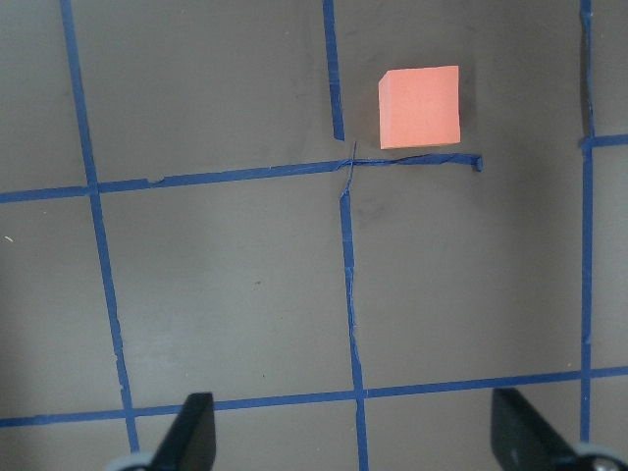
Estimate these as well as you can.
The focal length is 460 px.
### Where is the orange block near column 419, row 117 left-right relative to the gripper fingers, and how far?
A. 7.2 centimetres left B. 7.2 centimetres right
B. 7.2 centimetres right

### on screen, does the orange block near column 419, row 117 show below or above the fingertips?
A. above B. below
A. above

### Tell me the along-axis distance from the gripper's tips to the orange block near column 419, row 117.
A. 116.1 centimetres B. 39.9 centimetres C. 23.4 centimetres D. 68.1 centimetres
C. 23.4 centimetres

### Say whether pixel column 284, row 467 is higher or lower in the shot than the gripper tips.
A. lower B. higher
A. lower

